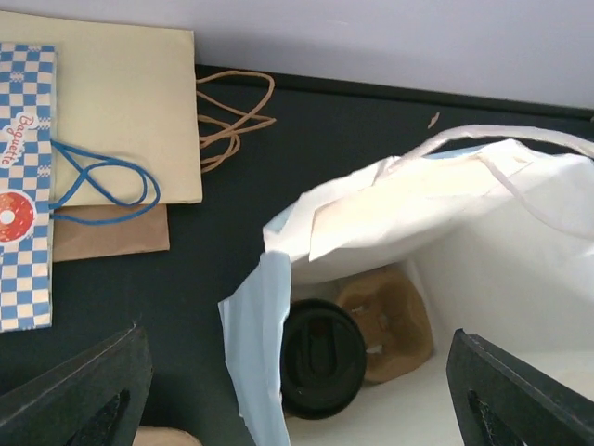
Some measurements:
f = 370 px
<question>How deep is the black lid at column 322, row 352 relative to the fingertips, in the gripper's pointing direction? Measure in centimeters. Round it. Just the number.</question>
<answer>14</answer>
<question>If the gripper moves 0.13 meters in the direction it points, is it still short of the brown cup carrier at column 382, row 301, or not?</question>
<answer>yes</answer>
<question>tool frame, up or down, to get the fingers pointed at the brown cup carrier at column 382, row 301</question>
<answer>down</answer>
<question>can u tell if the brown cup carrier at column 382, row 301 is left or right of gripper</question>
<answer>right</answer>
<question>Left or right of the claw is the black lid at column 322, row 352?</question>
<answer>right</answer>
